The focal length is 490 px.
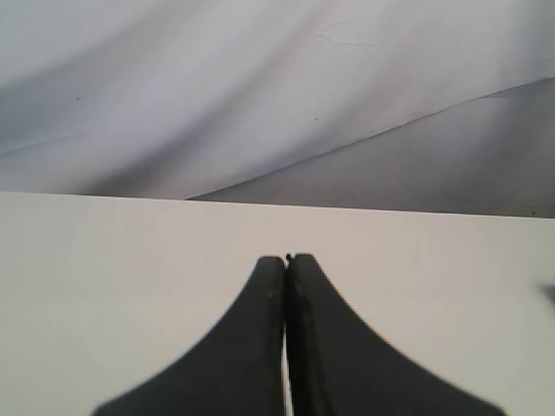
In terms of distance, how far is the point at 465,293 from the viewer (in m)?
0.551

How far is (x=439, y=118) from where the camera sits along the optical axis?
3.166 feet

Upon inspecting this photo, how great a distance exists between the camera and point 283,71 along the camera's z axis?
894 millimetres

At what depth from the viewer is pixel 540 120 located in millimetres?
973

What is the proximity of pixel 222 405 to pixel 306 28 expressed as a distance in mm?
879

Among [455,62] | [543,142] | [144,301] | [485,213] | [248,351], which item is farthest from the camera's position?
[485,213]

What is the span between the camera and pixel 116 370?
0.407 metres

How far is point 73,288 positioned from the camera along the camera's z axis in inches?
19.71

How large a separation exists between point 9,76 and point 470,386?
2.794ft

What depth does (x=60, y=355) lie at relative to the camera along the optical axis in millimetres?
417

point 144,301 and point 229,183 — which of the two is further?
point 229,183

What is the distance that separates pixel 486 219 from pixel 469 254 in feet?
0.449

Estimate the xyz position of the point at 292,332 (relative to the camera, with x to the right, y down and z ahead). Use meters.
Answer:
(0.003, 0.025, 0.102)

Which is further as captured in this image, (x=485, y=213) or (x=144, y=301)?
(x=485, y=213)

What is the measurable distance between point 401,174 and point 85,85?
0.632 meters

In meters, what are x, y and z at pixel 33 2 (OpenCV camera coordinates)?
(-0.406, -0.343, 0.816)

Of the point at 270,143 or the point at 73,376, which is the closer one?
the point at 73,376

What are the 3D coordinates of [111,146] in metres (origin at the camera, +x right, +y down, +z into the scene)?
(-0.309, -0.115, 0.923)

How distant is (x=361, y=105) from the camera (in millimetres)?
939

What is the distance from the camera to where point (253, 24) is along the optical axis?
2.799 ft

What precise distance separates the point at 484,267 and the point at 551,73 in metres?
0.522

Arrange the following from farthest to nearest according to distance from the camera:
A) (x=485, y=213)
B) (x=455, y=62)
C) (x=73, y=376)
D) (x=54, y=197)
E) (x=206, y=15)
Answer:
(x=485, y=213) > (x=455, y=62) > (x=206, y=15) > (x=54, y=197) > (x=73, y=376)

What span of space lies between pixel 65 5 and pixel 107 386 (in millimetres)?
677
